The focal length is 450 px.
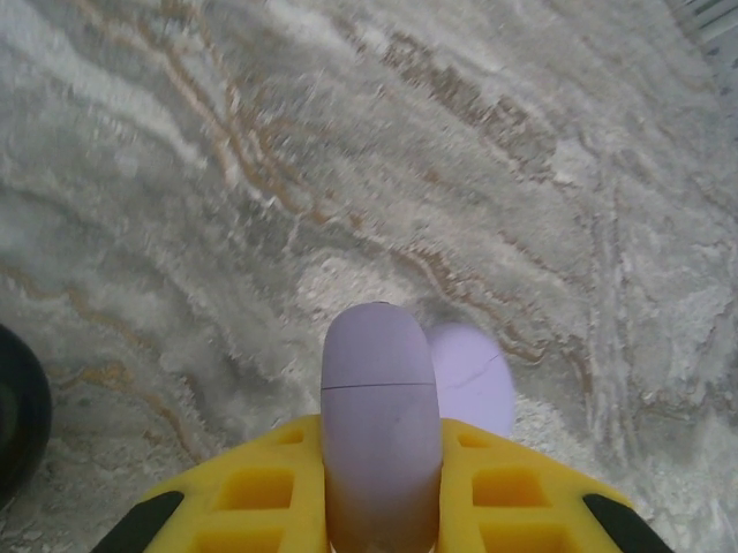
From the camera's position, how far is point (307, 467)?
0.07m

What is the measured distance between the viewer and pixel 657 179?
1.136 feet

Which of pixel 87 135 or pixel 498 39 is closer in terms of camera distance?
pixel 87 135

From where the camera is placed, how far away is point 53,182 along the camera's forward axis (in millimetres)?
116

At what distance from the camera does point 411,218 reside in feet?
0.61

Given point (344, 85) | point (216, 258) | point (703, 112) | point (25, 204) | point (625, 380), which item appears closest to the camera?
point (25, 204)

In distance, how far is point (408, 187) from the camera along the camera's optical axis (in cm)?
19.0

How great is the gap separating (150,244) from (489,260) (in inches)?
5.65

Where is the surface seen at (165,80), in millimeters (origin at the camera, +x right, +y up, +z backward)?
(-63, 61, -139)

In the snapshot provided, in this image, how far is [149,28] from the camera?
0.459ft

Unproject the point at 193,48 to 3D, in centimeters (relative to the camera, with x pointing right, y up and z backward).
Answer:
(-5.7, 7.5, -14.7)

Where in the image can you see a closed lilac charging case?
(381, 415)

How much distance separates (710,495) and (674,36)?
42.8 cm

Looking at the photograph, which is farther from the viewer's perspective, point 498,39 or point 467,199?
point 498,39

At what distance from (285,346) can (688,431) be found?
0.28 metres

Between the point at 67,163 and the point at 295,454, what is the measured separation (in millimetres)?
102

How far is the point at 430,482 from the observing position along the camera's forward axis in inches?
2.56

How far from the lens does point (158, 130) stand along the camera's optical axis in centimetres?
13.5
